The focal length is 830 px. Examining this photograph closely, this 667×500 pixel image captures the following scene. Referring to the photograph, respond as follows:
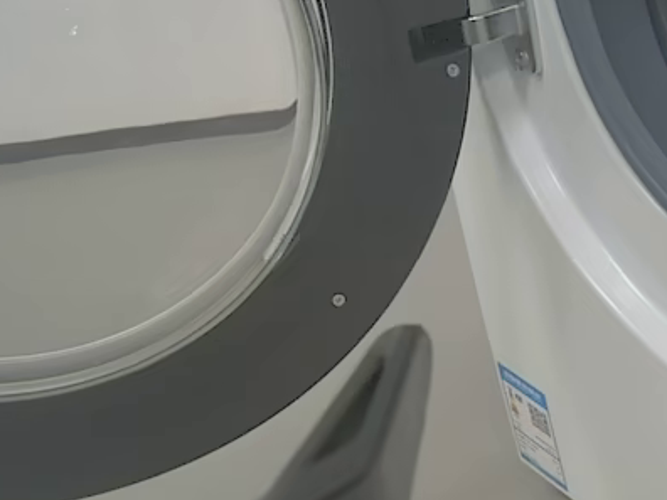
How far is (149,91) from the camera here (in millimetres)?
459

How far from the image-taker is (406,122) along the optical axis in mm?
493

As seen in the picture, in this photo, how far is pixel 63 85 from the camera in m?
0.450

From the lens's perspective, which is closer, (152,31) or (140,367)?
(152,31)

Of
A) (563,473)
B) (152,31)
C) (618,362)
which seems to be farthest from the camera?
(563,473)

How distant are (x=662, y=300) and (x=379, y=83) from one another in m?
0.208

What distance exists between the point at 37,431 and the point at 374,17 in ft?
0.986

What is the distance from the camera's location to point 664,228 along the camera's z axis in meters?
0.445

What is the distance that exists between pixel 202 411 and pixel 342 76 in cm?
22.0

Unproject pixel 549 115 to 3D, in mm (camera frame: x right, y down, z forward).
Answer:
(129, -84, 501)

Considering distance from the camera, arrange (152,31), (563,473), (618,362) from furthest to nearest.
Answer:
(563,473)
(618,362)
(152,31)

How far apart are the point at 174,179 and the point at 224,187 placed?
0.083 ft

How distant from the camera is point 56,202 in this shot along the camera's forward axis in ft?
1.550

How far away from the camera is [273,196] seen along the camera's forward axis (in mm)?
493

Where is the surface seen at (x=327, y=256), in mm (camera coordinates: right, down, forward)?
(-4, 4, 515)

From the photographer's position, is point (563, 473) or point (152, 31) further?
point (563, 473)

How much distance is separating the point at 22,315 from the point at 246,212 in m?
0.126

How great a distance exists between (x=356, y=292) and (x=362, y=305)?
0.010 metres

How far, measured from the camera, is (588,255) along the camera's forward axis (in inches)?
19.81

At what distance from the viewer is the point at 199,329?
0.516m

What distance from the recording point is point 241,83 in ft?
1.524

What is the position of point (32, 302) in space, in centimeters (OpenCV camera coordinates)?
(-15.4, 2.8, 49.3)
